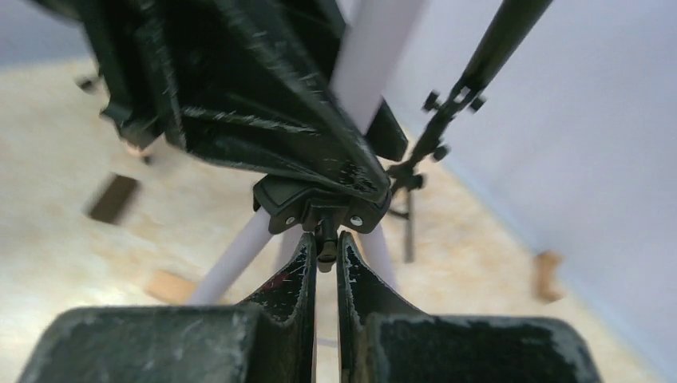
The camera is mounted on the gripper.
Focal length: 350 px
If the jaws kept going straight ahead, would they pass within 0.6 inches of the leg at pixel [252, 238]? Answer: No.
